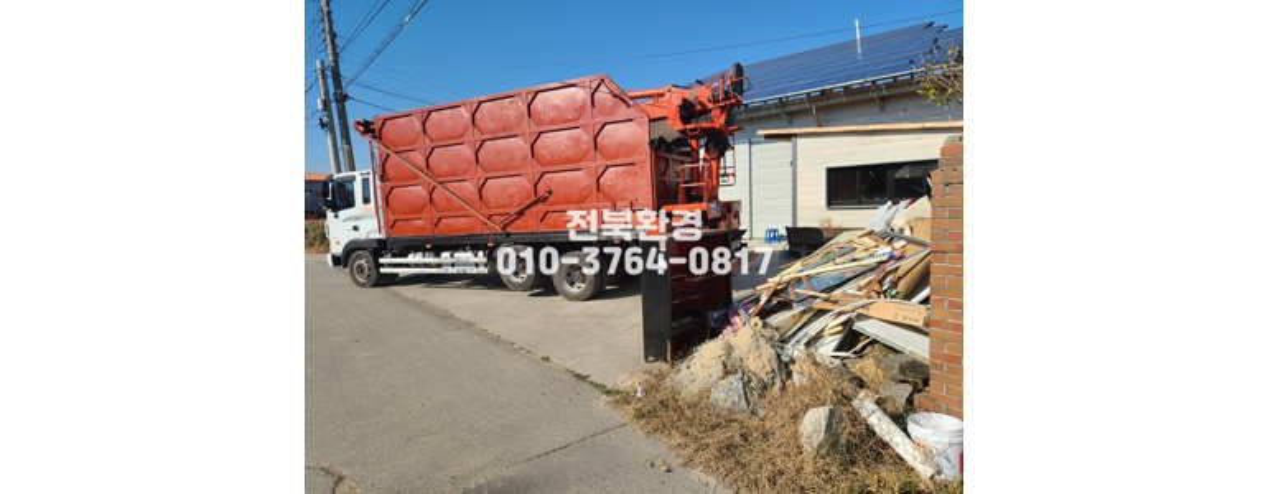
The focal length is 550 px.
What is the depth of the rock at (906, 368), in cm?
346.7
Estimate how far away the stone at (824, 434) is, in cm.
282.4
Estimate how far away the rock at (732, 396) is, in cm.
353.7
